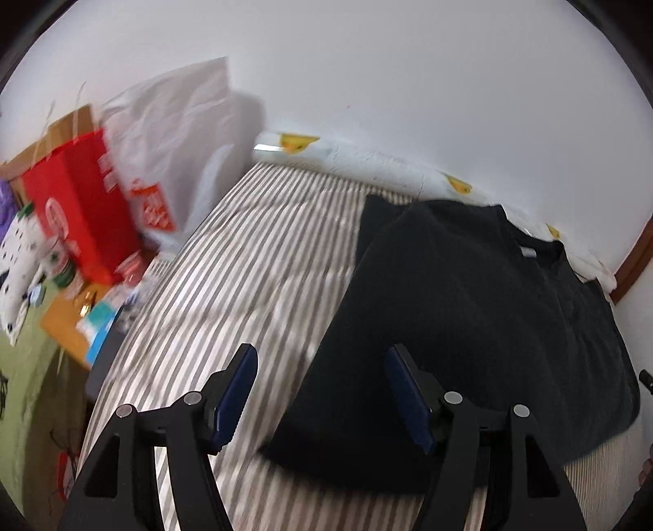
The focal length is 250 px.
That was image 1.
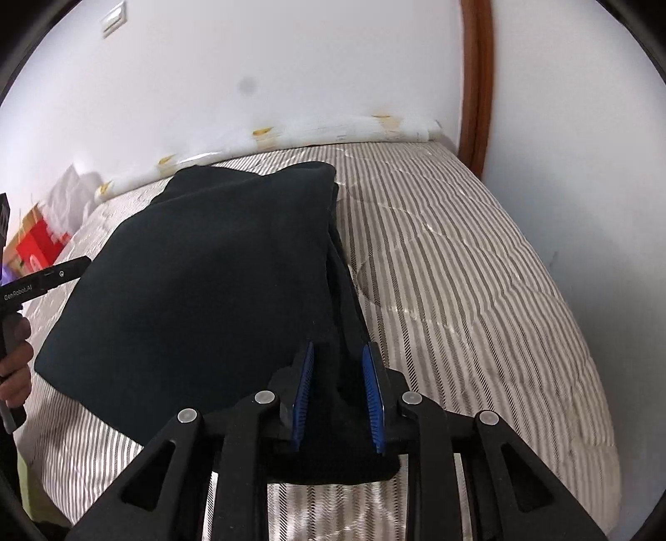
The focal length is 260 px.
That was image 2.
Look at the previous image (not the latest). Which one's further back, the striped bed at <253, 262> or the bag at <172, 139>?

The bag, it's more distant.

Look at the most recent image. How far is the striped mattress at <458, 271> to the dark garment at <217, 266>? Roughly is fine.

Around 20 cm.

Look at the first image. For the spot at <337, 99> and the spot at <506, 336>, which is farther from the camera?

The spot at <337, 99> is more distant.

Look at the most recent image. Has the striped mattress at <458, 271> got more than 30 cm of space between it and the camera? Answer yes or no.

No.

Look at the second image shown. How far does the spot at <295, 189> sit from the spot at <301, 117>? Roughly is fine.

Straight line: 36 cm.

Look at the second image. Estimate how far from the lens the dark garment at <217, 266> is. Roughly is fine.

I'd estimate 16 cm.

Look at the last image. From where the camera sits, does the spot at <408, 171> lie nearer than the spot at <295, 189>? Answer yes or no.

No.

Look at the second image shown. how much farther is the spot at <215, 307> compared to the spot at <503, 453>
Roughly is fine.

Around 9 cm, I think.

